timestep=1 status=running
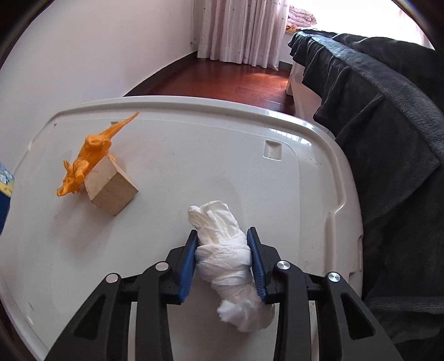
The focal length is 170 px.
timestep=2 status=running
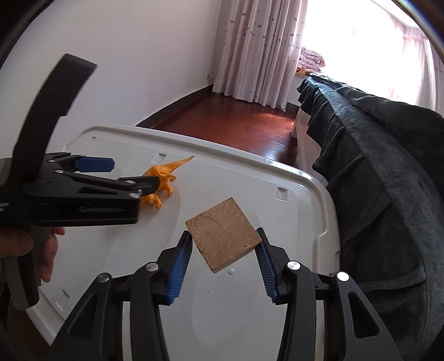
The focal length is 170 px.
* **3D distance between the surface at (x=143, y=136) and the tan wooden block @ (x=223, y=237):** 0.331 m
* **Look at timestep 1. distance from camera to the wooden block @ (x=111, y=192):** 0.119 m
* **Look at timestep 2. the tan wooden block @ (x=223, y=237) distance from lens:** 0.096 m
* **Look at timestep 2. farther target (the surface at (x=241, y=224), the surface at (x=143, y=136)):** The surface at (x=143, y=136)
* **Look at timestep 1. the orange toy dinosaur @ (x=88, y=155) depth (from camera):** 0.130 m
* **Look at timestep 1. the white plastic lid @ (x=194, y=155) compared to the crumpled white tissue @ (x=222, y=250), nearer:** The crumpled white tissue
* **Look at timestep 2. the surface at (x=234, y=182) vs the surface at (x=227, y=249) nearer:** The surface at (x=227, y=249)
